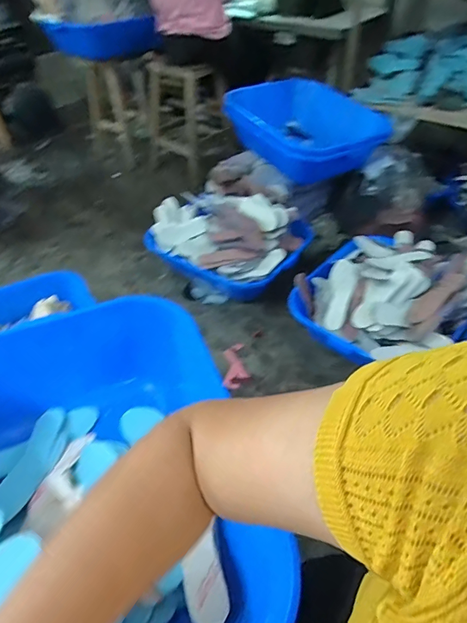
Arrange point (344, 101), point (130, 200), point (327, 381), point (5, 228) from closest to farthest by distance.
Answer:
point (327, 381), point (344, 101), point (5, 228), point (130, 200)

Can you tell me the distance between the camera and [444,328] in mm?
1313

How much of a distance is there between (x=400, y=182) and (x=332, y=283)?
0.685 m

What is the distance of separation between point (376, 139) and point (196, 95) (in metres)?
1.251

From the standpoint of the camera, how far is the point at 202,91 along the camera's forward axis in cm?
228.5

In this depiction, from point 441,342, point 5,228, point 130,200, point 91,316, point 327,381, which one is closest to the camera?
point 91,316

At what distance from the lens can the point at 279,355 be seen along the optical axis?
1.476 m

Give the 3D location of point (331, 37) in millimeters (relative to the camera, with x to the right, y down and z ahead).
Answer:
(453, -1265, 1885)

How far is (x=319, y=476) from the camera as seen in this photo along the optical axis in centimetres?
21.0

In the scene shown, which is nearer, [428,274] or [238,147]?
[428,274]

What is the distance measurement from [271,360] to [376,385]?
1278 millimetres

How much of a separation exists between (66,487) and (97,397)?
0.196 m

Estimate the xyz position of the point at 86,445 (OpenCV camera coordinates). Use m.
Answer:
(-0.252, 0.228, 0.698)

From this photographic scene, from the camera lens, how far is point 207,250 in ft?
5.212

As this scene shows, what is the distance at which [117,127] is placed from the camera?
95.20 inches

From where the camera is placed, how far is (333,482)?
203 millimetres

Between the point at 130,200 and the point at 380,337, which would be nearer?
the point at 380,337

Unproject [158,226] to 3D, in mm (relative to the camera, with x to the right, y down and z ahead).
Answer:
(-318, -362, 1736)

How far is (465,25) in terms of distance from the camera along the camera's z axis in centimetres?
205.2

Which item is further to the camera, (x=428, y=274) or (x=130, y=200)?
(x=130, y=200)

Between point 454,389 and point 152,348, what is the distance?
67.0 cm

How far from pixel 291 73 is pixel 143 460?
7.742ft

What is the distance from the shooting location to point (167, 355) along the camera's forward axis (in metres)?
0.790
